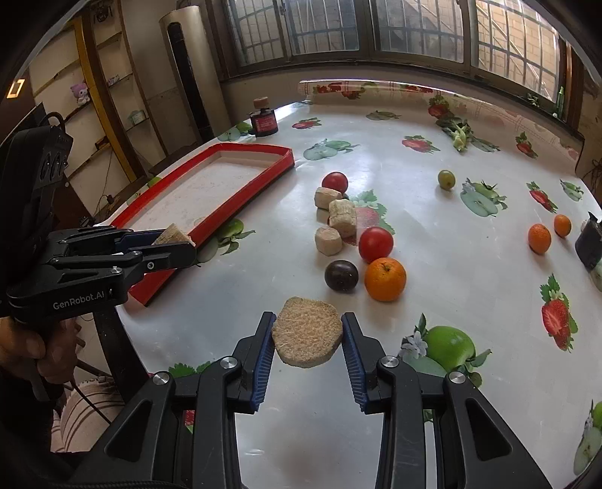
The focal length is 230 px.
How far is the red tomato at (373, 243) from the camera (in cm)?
21.0
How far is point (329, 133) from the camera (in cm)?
42.7
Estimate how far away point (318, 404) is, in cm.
14.0
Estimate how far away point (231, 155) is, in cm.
41.0
